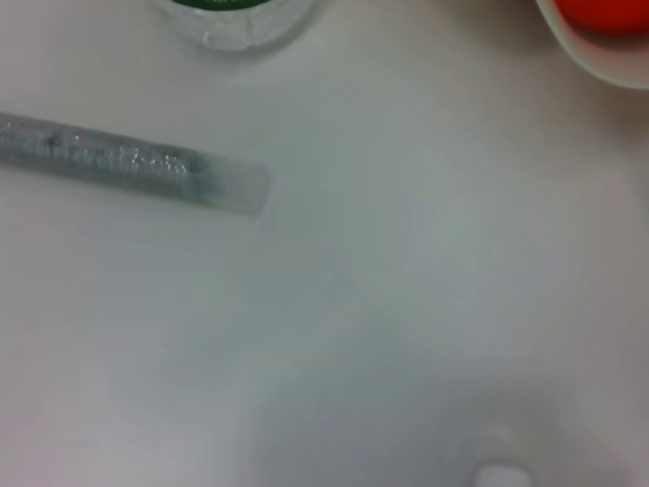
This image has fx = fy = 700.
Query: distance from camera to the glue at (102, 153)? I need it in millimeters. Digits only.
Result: 211
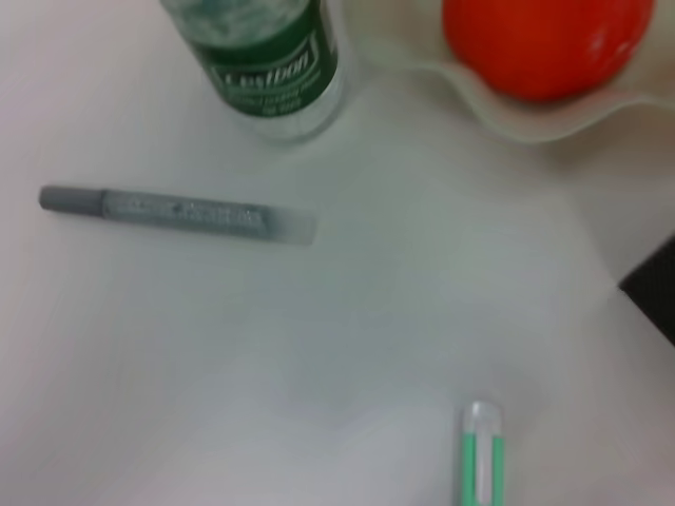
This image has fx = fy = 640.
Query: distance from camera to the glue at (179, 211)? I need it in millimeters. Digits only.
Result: 294
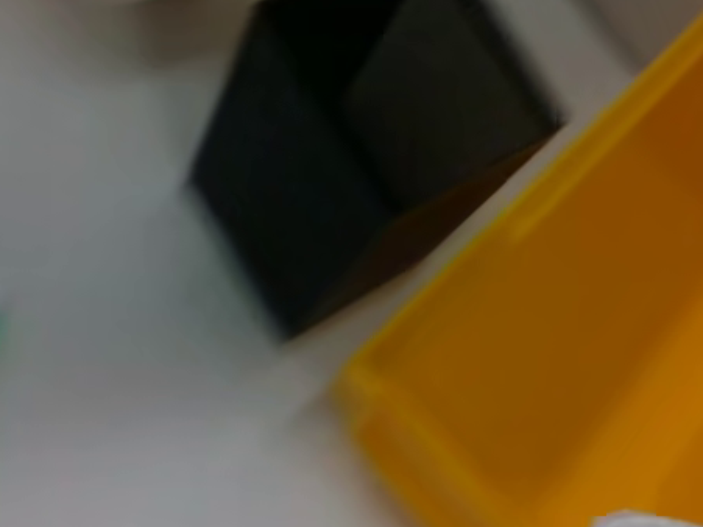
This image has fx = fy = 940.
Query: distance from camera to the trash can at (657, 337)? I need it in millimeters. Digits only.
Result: 398
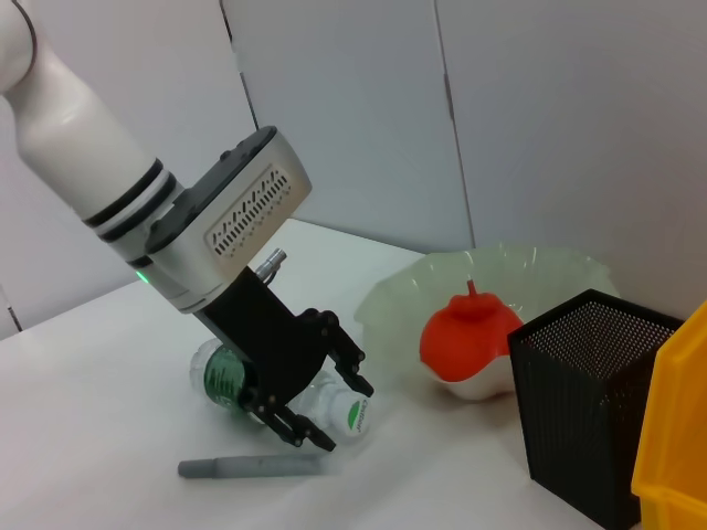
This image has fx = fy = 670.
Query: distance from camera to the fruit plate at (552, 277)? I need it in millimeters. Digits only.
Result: 609
